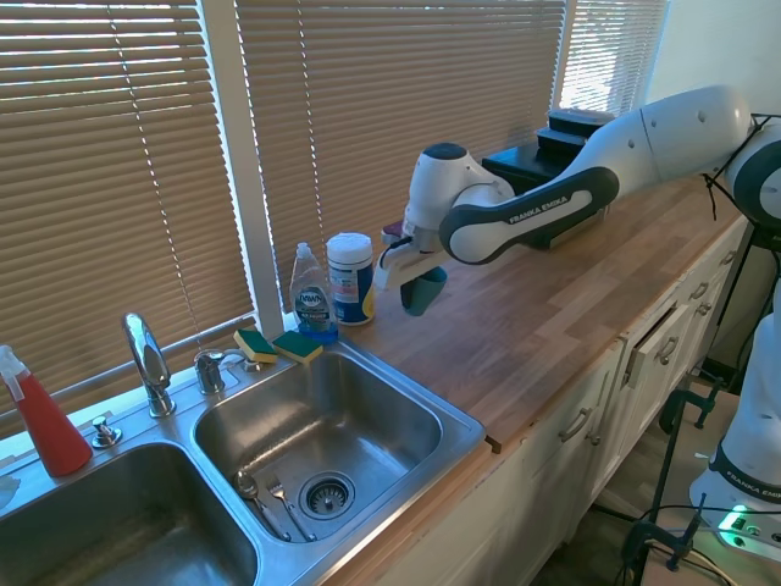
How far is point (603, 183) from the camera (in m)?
0.648
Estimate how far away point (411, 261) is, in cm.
89.3
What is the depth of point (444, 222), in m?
0.742
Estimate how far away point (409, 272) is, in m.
0.905
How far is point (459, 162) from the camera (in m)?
0.766
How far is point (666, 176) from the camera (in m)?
0.656
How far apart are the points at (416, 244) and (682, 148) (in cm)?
41.4
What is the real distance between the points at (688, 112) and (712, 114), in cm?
2.5
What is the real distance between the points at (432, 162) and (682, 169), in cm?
34.3
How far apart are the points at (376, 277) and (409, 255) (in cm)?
7.1
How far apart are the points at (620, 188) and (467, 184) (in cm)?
22.8
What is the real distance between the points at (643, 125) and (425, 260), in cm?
41.6
